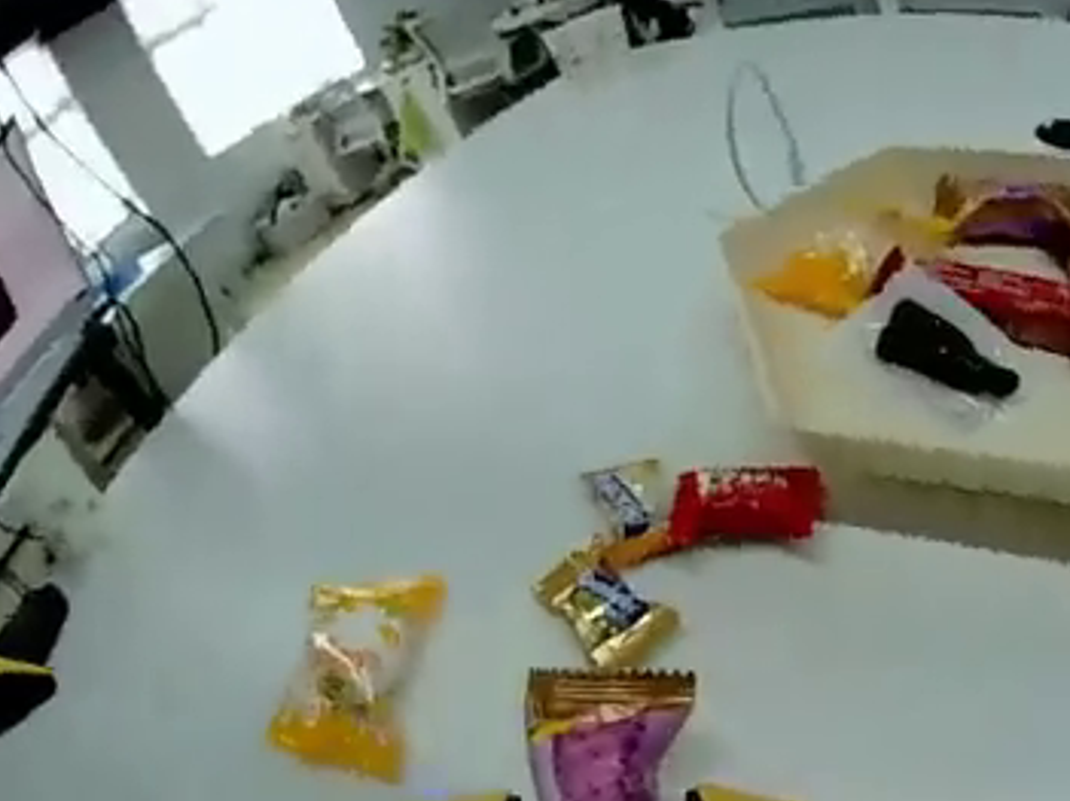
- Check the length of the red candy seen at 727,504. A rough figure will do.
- about 0.04 m
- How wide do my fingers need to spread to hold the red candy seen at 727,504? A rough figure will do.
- about 0.02 m
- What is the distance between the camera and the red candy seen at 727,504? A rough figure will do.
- about 0.18 m
